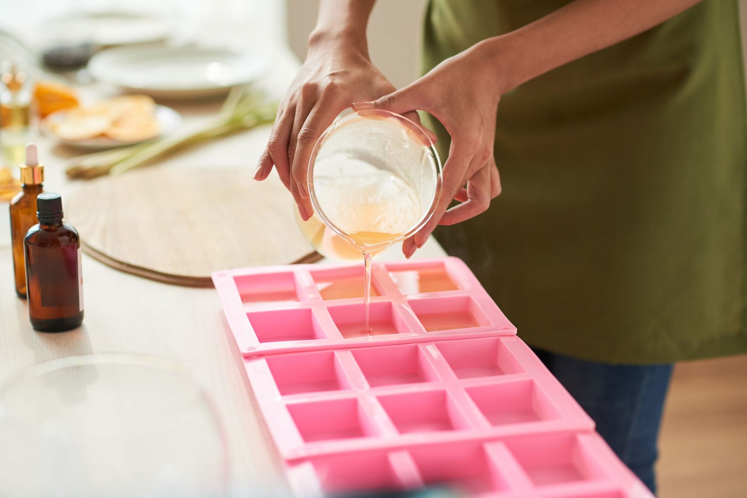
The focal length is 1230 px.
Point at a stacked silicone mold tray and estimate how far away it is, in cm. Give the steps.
Location: (341, 304)
Opposite edges: (224, 307), (495, 304)
Size in pixels = √((495 - 224)² + (307 - 304)²) = 271 px
Real size ≈ 22.4 cm
Depth = focal length · real size / size in pixels = 1230 · 22.4 / 271 = 101.7 cm
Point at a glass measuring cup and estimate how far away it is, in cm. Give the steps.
Location: (370, 184)
Opposite edges: (325, 255), (410, 120)
Size in pixels = √((410 - 325)² + (255 - 120)²) = 160 px
Real size ≈ 13.2 cm
Depth = focal length · real size / size in pixels = 1230 · 13.2 / 160 = 101.5 cm
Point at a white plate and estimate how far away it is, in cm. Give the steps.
Location: (175, 70)
Opposite edges: (88, 69), (260, 72)
Size in pixels = √((260 - 88)² + (72 - 69)²) = 172 px
Real size ≈ 23.1 cm
Depth = focal length · real size / size in pixels = 1230 · 23.1 / 172 = 165.2 cm
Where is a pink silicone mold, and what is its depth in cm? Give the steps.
Location: (408, 396)
Opposite edges: (258, 398), (566, 393)
Size in pixels = √((566 - 258)² + (398 - 393)²) = 308 px
Real size ≈ 22.3 cm
Depth = focal length · real size / size in pixels = 1230 · 22.3 / 308 = 89.1 cm
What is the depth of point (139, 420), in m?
0.681
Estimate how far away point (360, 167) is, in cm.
105.7
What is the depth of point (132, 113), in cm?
147.6
